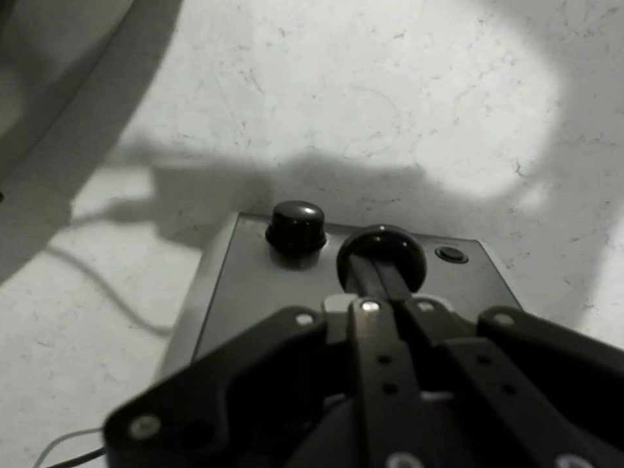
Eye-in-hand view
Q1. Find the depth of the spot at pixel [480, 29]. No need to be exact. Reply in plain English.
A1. The spot at pixel [480, 29] sits about 237 millimeters away.

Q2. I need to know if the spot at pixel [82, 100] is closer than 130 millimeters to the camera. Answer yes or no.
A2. No.

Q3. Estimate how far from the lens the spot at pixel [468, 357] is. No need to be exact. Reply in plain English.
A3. 101 millimeters, roughly.

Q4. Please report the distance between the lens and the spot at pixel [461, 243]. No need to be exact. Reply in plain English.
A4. About 254 millimeters.

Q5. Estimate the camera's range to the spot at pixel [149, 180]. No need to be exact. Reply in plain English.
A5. The depth is 270 millimeters.

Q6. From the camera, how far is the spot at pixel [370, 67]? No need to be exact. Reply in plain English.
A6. Its depth is about 244 millimeters.

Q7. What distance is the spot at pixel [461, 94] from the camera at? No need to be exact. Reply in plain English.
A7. The spot at pixel [461, 94] sits about 251 millimeters away.

